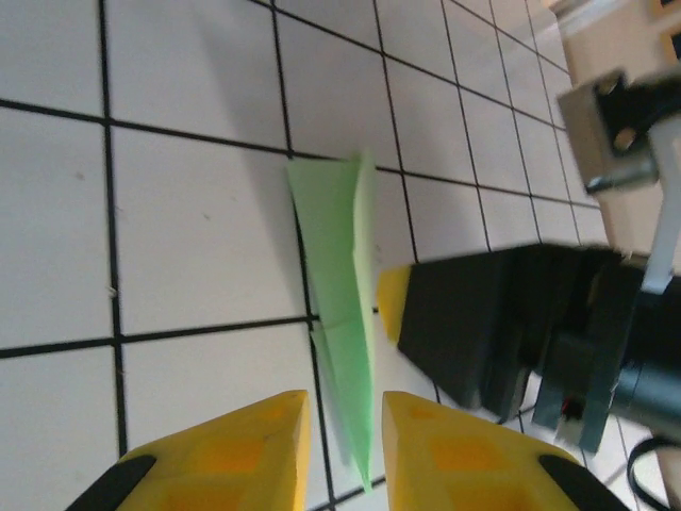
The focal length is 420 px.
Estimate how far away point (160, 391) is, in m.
0.18
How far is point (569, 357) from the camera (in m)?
0.12
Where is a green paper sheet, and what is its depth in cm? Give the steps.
Position in the image: (334, 192)
Opposite edges: (330, 161), (353, 457)
Apparent span = sqrt((353 - 330)^2 + (457 - 161)^2) = 297 px
Actual span: about 18.1 cm
Depth = focal length * actual span / apparent span = 420 * 18.1 / 297 = 25.6 cm
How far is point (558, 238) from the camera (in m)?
0.46
